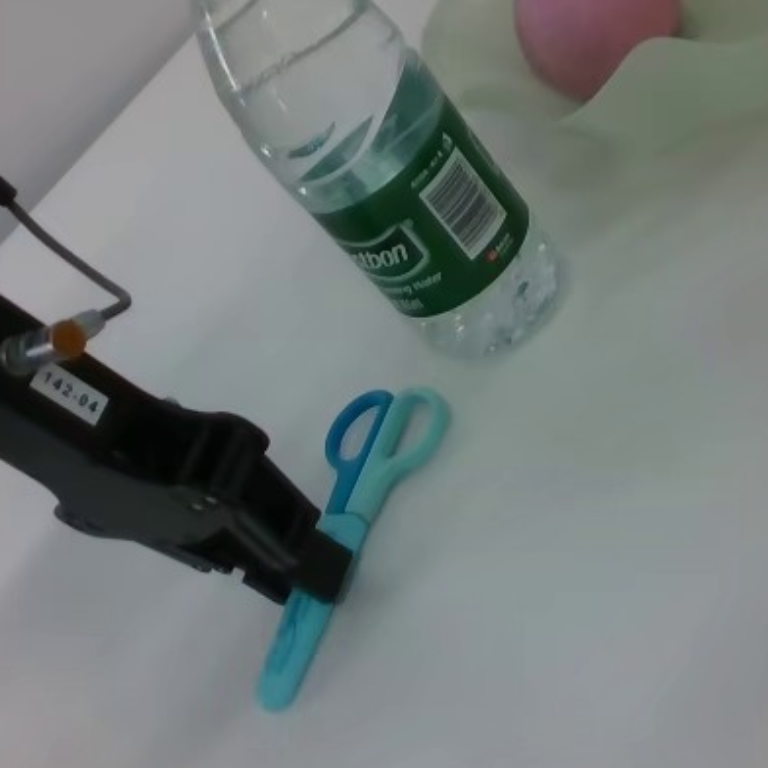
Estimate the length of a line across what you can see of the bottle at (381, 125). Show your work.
Real size ≈ 5.7 cm
Opposite edges: (289, 192), (438, 85)
Size in the image = √((438 - 289)² + (192 - 85)²) = 183 px
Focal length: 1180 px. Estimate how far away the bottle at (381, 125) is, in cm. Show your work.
Distance from the camera = focal length · real size / size in the image = 1180 · 5.7 / 183 = 36.8 cm
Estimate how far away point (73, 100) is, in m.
0.81
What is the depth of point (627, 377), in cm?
37.7
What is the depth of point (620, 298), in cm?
40.2
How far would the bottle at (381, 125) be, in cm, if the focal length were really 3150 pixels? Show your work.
Distance from the camera = focal length · real size / size in the image = 3150 · 5.7 / 183 = 98.1 cm
